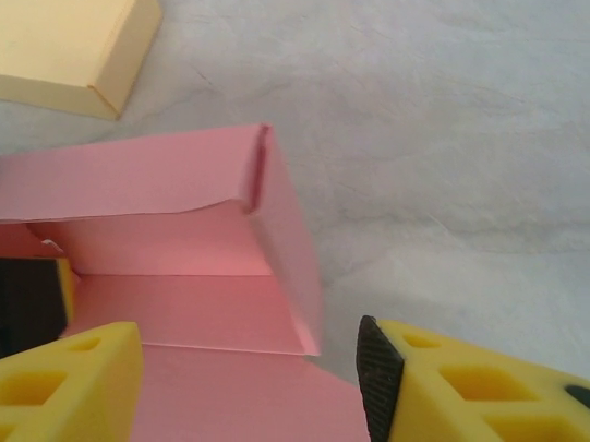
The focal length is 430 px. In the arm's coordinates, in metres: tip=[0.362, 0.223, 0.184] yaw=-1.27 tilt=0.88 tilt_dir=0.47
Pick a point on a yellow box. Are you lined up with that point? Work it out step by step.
Yellow box: pixel (53, 40)
Where the gripper would land if lowered vertically: (301, 354)
Gap right in the picture ≈ -0.177 m
Gap up in the picture ≈ 0.225 m
Picture right, in the arm's axes = (cos(yaw), sin(yaw)) = (cos(-1.27), sin(-1.27)) = (0.296, -0.955)
Picture up, in the arm's axes = (-sin(yaw), cos(yaw)) = (0.955, 0.296)
Move = gap right × picture right + gap up × picture up = -0.177 × (0.296, -0.955) + 0.225 × (0.955, 0.296) = (0.162, 0.236) m
Goal = tip + move = (0.362, 0.223) + (0.162, 0.236) = (0.524, 0.459) m
Length of the move = √(0.162² + 0.236²) = 0.286 m
Lined up (within 0.02 m)? 0.286 ≥ 0.02, so no
